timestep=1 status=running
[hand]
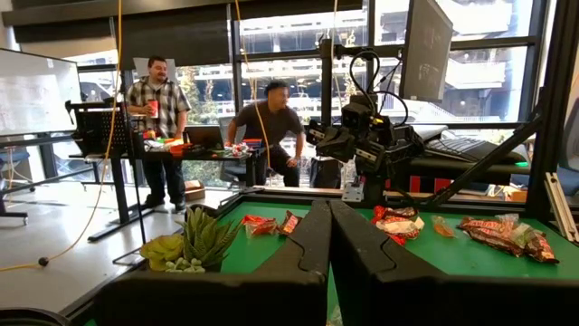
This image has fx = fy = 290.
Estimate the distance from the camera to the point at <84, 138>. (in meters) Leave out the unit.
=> 2.28
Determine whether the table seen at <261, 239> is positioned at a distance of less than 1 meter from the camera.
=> yes
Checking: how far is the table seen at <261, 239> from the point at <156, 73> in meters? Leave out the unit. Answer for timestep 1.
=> 2.76
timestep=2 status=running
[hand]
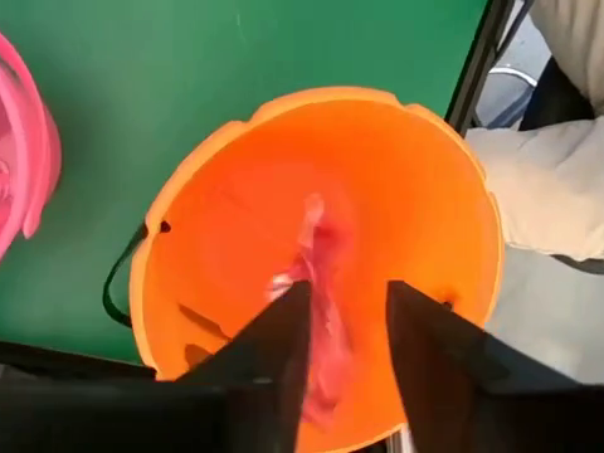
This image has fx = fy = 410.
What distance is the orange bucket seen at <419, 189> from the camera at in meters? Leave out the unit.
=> 0.24
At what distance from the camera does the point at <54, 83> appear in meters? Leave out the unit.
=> 0.25
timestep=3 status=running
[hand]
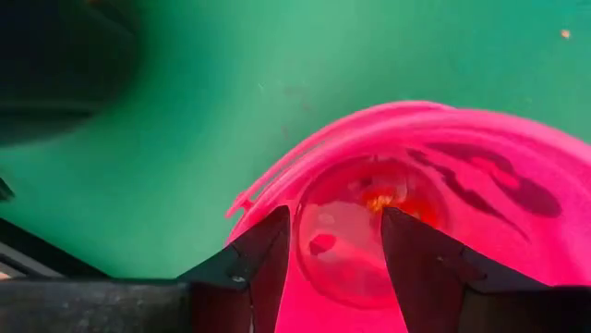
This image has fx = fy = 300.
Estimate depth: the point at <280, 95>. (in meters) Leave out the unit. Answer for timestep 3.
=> 0.20
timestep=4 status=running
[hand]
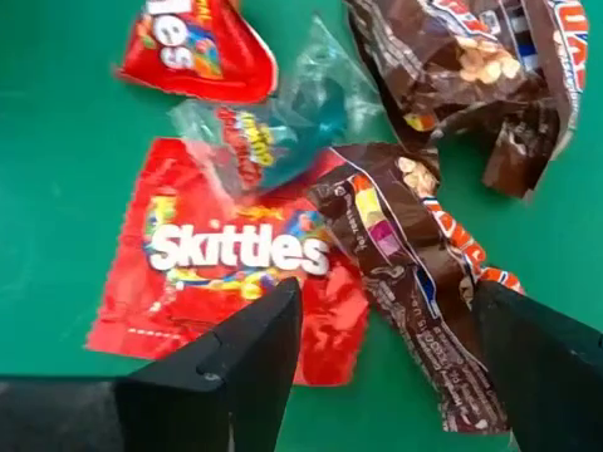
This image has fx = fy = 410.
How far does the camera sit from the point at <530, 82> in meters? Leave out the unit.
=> 0.11
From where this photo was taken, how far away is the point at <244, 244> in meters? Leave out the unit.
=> 0.13
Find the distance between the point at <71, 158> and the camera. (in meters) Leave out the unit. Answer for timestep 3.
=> 0.21
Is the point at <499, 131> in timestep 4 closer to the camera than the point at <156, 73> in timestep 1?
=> yes
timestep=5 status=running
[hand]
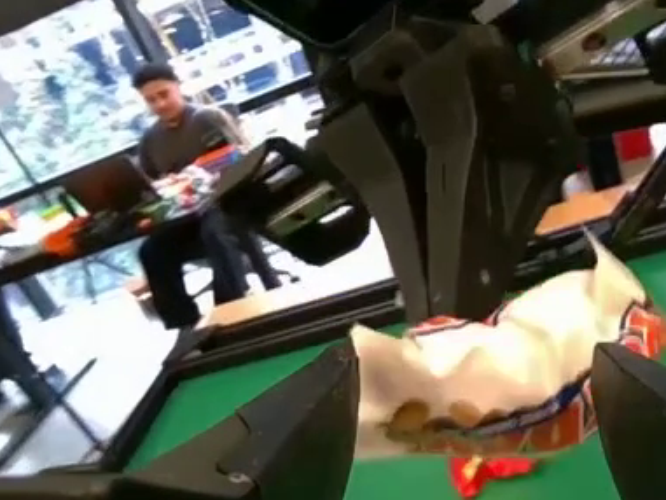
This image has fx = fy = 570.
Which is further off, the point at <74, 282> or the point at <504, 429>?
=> point at <74, 282>
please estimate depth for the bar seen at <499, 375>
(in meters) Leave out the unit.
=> 0.11
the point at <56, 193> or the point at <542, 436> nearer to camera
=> point at <542, 436>
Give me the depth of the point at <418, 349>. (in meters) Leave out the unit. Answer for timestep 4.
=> 0.11
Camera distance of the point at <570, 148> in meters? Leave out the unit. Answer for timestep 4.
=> 0.13
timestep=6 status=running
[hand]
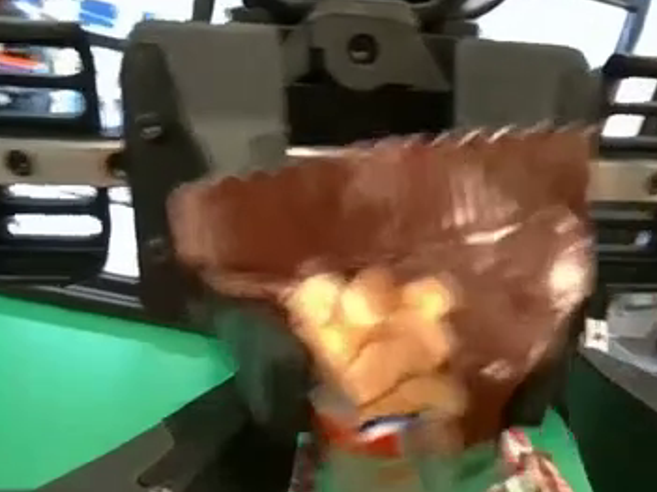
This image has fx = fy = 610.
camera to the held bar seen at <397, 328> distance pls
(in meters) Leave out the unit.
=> 0.07
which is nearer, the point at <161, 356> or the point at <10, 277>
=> point at <10, 277>
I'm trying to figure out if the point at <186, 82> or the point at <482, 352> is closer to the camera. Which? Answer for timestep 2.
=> point at <482, 352>
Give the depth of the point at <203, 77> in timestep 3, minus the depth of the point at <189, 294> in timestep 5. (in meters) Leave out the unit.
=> -2.54
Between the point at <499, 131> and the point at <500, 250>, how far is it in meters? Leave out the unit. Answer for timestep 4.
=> 0.04
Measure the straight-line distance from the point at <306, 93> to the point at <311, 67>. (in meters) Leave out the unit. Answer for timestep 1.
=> 0.30
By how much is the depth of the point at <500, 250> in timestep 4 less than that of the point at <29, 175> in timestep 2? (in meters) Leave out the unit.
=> 0.04
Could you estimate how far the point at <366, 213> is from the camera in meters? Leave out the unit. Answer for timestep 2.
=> 0.28
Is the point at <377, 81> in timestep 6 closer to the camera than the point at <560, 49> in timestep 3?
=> yes
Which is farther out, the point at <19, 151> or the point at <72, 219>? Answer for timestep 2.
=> point at <72, 219>
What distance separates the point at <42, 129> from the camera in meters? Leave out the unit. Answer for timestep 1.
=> 3.42
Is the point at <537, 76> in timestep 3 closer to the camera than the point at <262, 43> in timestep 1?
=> yes
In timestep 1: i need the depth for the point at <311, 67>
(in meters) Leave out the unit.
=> 3.41
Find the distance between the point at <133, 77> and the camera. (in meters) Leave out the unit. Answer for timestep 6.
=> 0.12
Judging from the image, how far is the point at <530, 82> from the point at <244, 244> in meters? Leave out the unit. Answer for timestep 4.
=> 0.10
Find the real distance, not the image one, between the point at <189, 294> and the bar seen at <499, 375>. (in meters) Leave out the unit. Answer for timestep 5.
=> 2.72
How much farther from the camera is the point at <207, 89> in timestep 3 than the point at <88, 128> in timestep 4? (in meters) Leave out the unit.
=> 0.04
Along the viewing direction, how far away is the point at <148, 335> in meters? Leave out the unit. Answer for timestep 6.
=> 0.61
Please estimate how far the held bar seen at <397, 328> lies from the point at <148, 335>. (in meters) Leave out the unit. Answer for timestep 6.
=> 0.58
